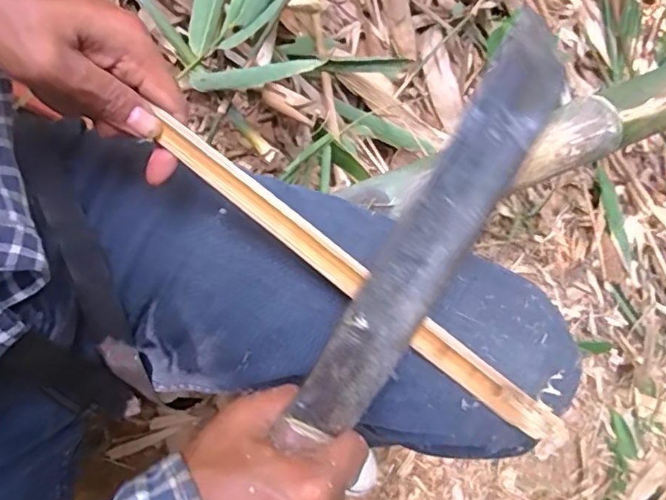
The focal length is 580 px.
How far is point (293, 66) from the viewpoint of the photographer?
0.584m

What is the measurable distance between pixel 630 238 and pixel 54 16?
53.93 inches

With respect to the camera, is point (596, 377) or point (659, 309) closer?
point (596, 377)

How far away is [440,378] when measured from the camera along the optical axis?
33.6cm

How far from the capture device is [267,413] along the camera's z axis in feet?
1.019

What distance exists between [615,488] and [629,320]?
0.371 metres

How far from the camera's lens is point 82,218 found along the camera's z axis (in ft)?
1.230

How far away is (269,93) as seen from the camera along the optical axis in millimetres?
694

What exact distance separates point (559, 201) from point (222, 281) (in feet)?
3.432

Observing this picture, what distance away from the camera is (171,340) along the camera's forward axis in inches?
15.24

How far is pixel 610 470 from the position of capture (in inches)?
47.26

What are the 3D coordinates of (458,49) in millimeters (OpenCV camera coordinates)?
(223, -356, 1035)

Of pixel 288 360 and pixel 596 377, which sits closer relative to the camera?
pixel 288 360

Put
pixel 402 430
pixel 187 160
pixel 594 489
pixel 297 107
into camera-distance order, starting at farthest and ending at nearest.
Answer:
pixel 594 489, pixel 297 107, pixel 402 430, pixel 187 160

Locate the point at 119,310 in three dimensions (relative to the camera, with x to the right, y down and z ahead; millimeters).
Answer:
(-140, 40, 381)

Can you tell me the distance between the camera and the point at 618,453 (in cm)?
123.8

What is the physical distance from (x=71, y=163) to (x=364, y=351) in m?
0.237

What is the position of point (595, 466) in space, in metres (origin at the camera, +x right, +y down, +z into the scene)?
(0.527, 0.434, 1.165)

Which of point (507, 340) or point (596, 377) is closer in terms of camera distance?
point (507, 340)

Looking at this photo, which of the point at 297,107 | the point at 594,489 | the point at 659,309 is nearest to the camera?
the point at 297,107

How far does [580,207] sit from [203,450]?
3.860 feet

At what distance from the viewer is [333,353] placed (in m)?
0.308

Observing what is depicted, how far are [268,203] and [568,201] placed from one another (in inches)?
43.04
